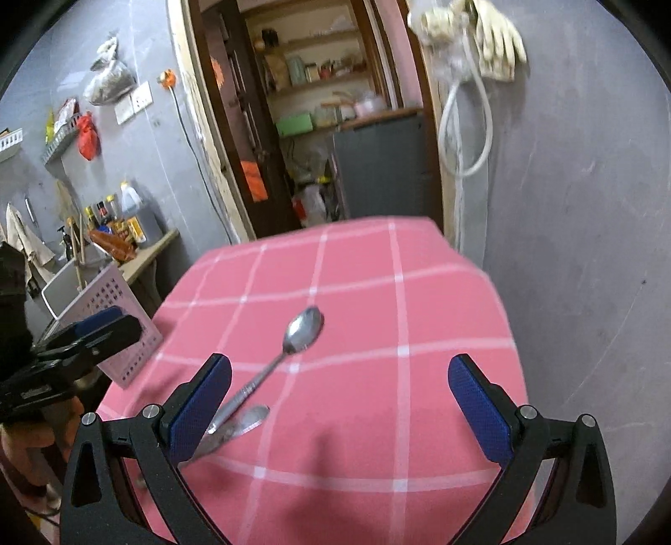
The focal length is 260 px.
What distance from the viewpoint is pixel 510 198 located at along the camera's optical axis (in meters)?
0.583

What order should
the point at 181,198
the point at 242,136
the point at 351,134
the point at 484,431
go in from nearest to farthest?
the point at 484,431
the point at 181,198
the point at 351,134
the point at 242,136

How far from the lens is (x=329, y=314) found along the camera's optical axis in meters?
0.270

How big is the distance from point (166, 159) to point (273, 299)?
27.39 inches

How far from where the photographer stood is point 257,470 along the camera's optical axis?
14.7cm

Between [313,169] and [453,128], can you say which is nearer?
[453,128]

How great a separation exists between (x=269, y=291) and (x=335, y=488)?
251mm

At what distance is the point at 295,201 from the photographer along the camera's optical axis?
1598mm

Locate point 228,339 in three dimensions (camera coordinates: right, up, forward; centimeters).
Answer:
(-12.6, -6.6, 27.8)

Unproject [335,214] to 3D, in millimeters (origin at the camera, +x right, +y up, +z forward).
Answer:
(-12, 472, 1737)

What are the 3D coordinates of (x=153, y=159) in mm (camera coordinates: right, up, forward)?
(-601, 403, 615)

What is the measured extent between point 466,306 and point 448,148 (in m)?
0.635

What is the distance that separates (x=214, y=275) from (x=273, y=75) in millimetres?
1820

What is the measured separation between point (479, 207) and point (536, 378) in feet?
1.890

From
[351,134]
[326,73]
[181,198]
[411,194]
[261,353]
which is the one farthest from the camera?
[326,73]

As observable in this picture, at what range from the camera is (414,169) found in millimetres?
1034

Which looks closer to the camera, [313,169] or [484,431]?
[484,431]

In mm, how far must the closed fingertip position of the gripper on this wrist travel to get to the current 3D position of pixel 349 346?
100

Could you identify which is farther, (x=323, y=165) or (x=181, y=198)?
(x=323, y=165)

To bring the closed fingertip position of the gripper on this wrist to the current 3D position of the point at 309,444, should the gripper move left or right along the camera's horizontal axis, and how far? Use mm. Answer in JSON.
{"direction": "left", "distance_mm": 21}

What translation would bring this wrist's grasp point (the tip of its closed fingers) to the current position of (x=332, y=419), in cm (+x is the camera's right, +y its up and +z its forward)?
(-0.4, -6.4, 4.3)

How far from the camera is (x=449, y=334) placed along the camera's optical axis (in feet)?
0.660

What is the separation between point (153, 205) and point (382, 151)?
0.921 meters

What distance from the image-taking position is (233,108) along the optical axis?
1.182 m

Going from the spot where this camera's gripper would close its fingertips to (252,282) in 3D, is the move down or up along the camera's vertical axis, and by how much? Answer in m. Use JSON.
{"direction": "up", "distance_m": 0.038}

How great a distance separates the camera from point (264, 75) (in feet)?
4.501

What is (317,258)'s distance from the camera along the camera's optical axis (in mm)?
351
